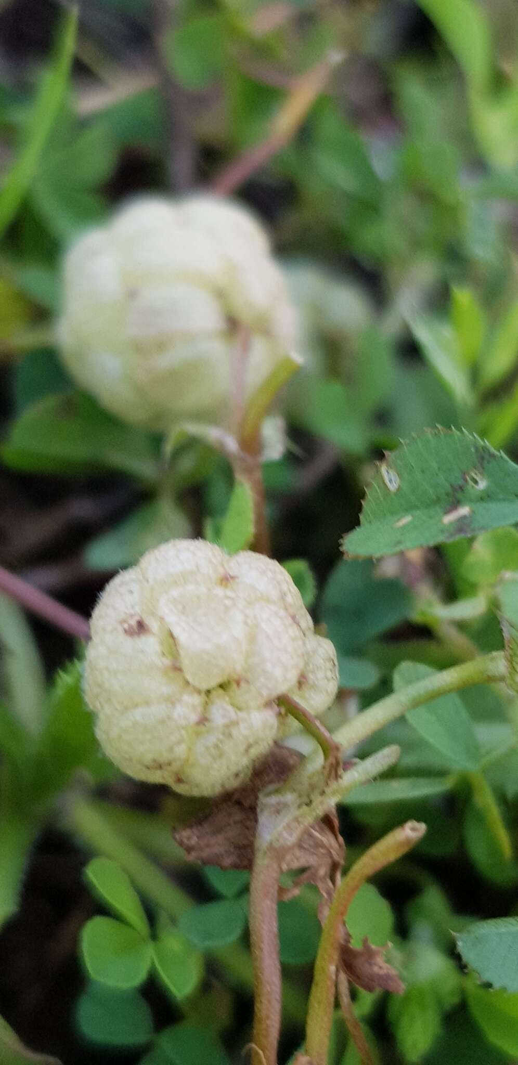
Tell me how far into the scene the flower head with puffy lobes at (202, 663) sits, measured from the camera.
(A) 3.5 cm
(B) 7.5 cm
(B)

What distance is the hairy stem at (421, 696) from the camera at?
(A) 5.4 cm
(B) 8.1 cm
(B)

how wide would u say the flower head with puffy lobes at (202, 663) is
1.3 cm

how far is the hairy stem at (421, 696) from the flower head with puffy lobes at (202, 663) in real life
1.3 cm

